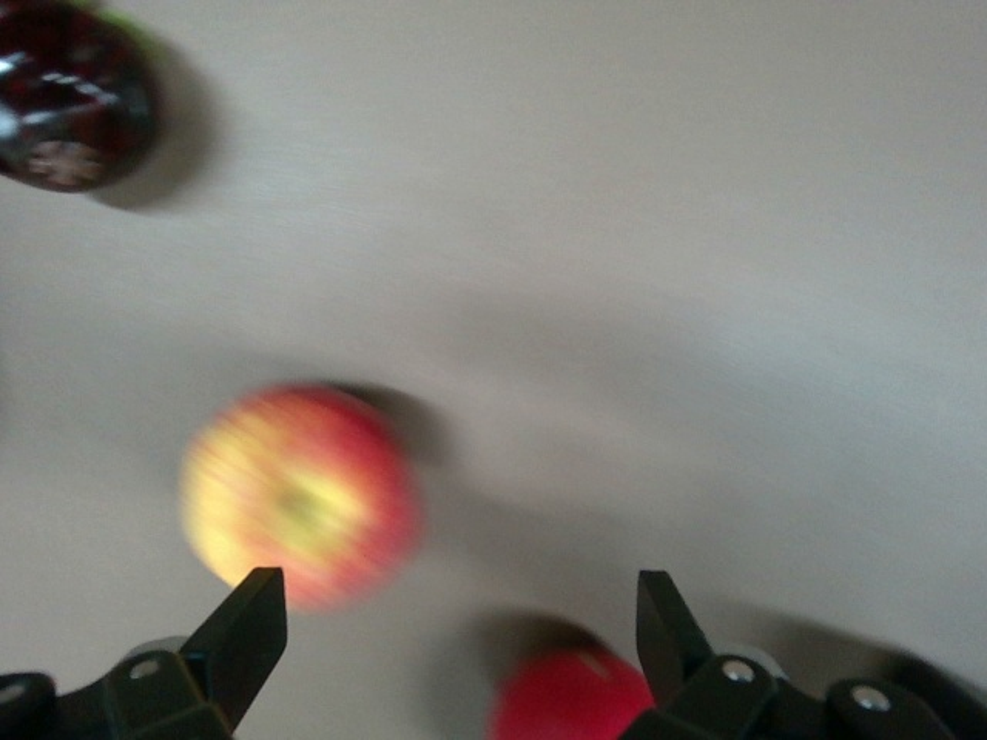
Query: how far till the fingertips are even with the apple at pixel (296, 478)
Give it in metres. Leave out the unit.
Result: 0.024
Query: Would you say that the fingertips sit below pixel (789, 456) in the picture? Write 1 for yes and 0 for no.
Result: 1
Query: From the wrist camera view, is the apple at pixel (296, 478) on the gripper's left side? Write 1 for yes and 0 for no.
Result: 1
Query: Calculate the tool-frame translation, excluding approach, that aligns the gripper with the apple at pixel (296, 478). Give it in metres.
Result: 0.053 left, then 0.028 up
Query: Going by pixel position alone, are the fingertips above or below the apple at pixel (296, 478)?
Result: below
